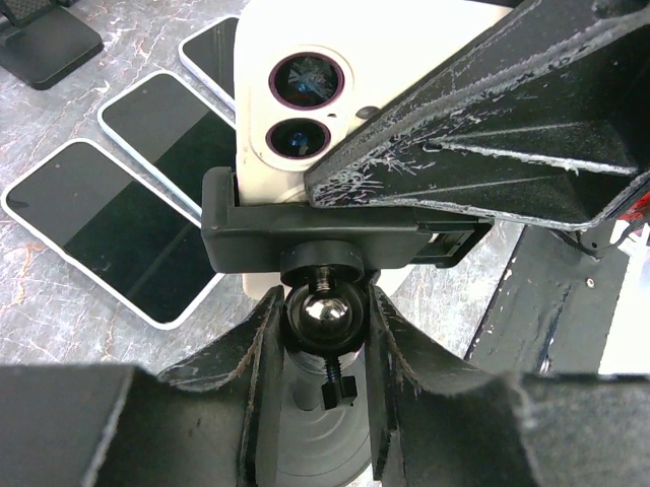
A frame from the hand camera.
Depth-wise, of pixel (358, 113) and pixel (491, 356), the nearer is pixel (358, 113).
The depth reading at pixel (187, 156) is 30.9 centimeters.
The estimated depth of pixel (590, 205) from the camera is 10.6 centimeters.
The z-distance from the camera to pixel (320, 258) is 12.1 centimeters.
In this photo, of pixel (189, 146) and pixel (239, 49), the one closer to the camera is pixel (239, 49).
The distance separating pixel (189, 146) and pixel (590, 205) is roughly 28.3 centimeters.
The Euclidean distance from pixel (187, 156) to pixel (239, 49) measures 24.9 centimeters.
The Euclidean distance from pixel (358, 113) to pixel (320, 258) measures 4.5 centimeters.
